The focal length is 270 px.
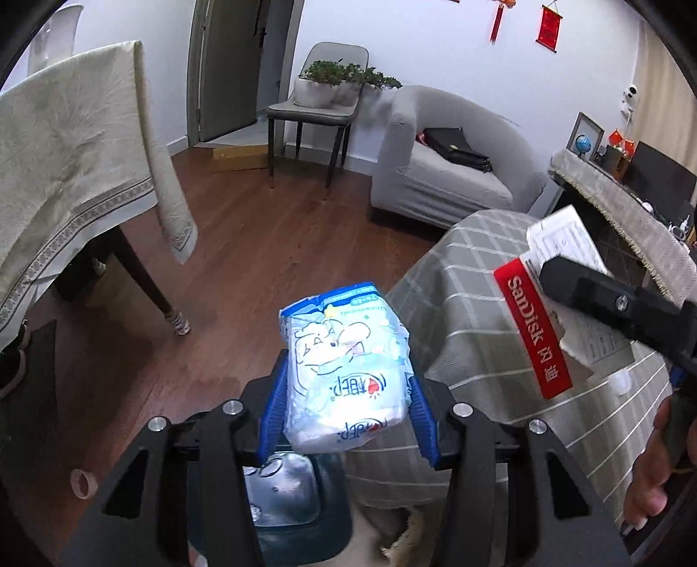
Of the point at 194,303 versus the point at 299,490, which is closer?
the point at 299,490

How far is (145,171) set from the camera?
294 mm

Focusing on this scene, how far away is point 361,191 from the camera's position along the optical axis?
1426 mm

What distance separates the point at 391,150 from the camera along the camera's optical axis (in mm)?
916

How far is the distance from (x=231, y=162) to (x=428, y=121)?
114.4cm

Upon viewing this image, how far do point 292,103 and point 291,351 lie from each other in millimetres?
1435

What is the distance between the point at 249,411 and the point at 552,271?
125 millimetres

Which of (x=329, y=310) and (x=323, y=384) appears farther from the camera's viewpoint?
(x=329, y=310)

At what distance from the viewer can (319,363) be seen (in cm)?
10.2

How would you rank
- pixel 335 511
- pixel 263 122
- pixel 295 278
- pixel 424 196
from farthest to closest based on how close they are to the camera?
pixel 263 122 → pixel 424 196 → pixel 295 278 → pixel 335 511

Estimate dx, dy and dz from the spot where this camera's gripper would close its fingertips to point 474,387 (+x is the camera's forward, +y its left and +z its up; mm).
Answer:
(5, -75, -22)

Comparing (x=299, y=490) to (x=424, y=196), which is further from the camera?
(x=424, y=196)

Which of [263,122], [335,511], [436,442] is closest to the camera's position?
[436,442]

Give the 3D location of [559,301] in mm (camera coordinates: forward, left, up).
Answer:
(82, -85, -5)

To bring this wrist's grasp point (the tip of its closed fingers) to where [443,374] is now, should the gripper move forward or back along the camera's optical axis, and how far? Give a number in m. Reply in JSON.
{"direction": "forward", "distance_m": 0.021}

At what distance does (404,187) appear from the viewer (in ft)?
3.284

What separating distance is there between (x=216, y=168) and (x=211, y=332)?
1.171 meters

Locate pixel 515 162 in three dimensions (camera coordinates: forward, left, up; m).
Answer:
(0.922, -0.754, 0.564)

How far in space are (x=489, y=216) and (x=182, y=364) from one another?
2.487 ft

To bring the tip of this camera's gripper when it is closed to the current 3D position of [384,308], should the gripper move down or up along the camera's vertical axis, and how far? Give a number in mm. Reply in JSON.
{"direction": "up", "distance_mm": 26}

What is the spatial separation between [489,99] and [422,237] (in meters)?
0.973

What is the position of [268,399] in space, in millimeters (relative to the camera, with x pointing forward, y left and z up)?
(84, 27, -38)

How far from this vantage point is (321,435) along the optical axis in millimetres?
86

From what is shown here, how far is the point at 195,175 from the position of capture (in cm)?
132.7

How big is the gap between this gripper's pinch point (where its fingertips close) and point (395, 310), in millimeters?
177

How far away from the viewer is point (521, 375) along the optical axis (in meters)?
0.144

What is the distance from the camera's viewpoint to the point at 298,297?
0.840 m
